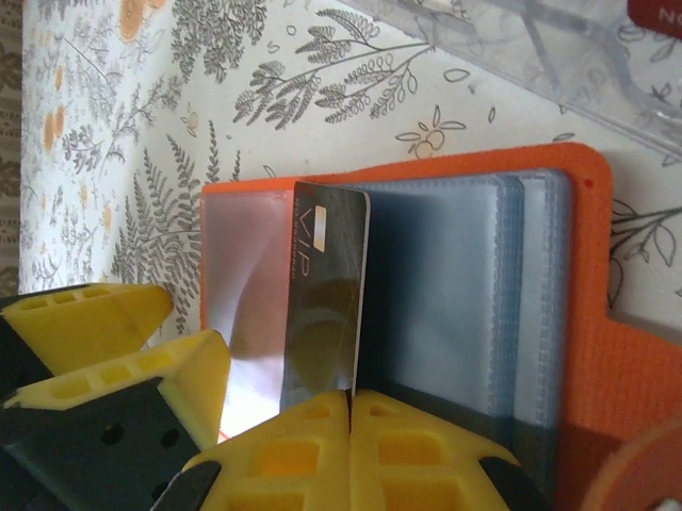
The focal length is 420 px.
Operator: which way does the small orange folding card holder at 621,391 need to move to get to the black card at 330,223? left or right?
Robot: left
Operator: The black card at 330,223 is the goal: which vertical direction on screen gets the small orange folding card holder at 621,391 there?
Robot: up
